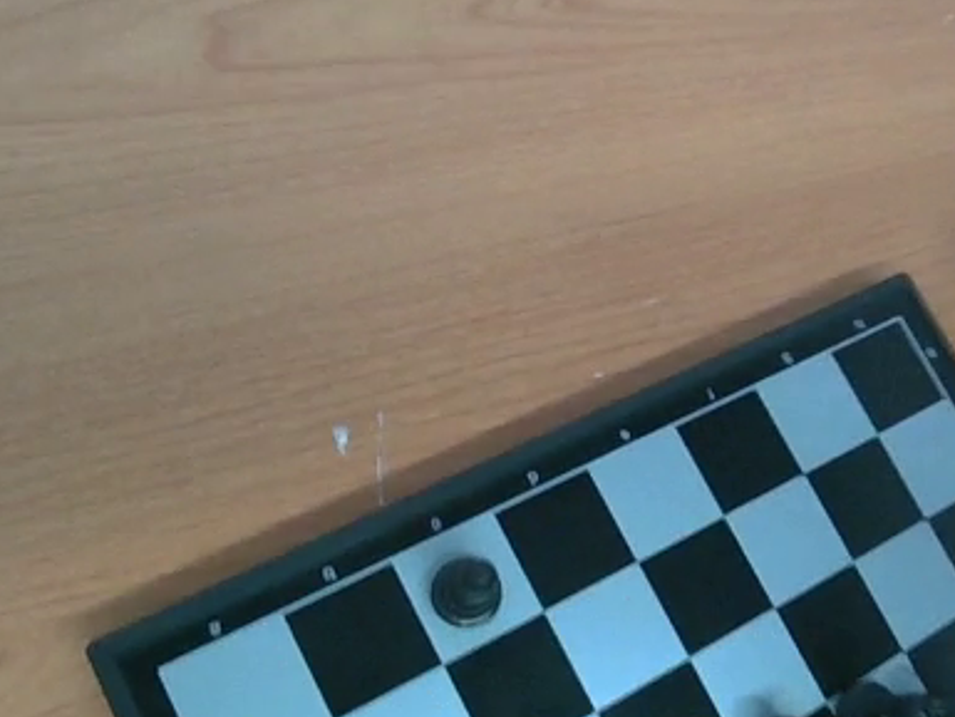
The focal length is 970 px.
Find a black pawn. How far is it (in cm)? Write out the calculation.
Location: (467, 591)
Endpoints: (432, 590), (499, 590)
Apparent size = 499 − 432 = 67 px
True size ≈ 1.8 cm
Depth = focal length × true size / apparent size = 970 × 1.8 / 67 = 26.1 cm
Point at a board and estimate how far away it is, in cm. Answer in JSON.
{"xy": [804, 519], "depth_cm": 30.4}
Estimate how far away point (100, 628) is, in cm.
25.9
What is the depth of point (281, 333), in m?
0.294
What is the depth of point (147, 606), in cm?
26.3
